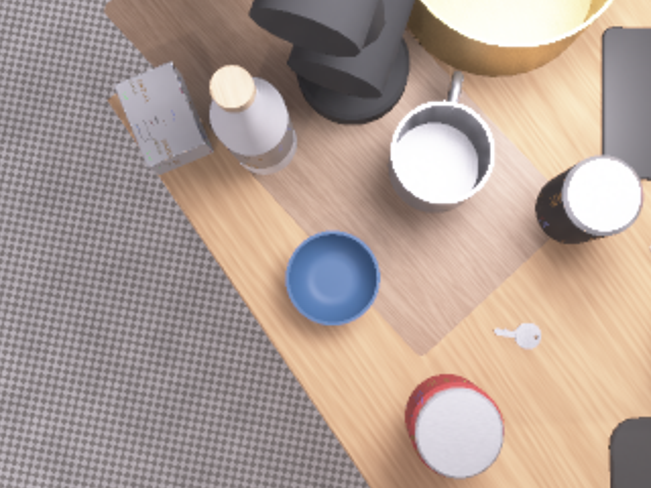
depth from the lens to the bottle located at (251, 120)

around 68.5 centimetres

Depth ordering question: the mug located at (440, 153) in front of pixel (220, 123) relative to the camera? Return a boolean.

false

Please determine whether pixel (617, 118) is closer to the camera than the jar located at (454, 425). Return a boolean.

false

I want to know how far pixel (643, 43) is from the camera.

around 85.0 centimetres

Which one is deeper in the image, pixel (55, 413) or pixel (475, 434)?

pixel (55, 413)

